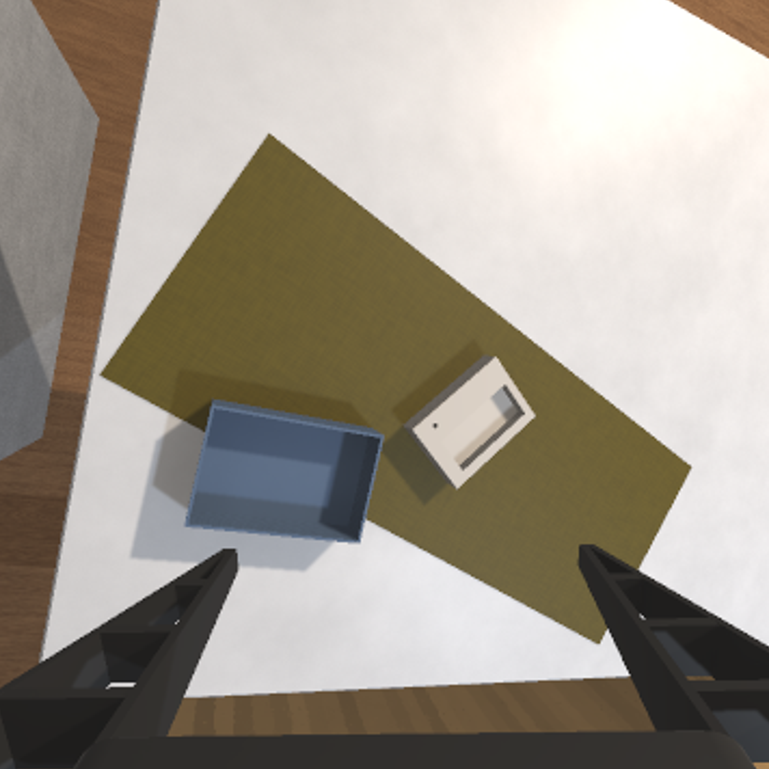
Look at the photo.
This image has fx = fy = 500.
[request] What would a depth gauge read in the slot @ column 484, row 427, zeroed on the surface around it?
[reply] 1.1 centimetres
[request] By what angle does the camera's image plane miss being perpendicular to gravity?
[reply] 18 deg
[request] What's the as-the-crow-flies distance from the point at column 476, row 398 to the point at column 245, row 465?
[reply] 18.2 centimetres
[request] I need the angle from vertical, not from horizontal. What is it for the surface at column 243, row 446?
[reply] 90 deg
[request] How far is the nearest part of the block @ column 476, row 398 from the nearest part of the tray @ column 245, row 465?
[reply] 2.6 centimetres
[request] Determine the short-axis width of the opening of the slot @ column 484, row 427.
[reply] 3.2 centimetres
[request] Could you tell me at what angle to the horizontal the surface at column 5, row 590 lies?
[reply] 0 deg
